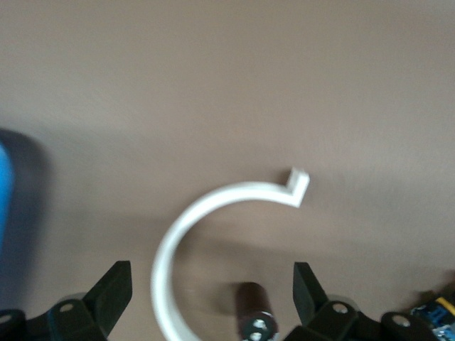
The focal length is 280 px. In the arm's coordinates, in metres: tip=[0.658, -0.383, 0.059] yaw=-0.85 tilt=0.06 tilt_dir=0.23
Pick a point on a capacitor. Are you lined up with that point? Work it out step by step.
Capacitor: at (254, 315)
Spot straight below the gripper: (215, 245)
Gap right in the image ≈ 0.027 m
Gap up in the image ≈ -0.036 m
Image right, in the arm's axes = (cos(yaw), sin(yaw)) = (cos(-0.85), sin(-0.85)) = (0.660, -0.751)
Image up, in the arm's axes = (-sin(yaw), cos(yaw)) = (0.751, 0.660)
Move = gap right × image right + gap up × image up = 0.027 × (0.660, -0.751) + (-0.036) × (0.751, 0.660) = (-0.009, -0.044) m
Goal = tip + move = (0.658, -0.383) + (-0.009, -0.044) = (0.649, -0.427) m
Distance to move = √((-0.009)² + (-0.044)²) = 0.045 m
Lined up (within 0.02 m)? 0.045 ≥ 0.02, so no
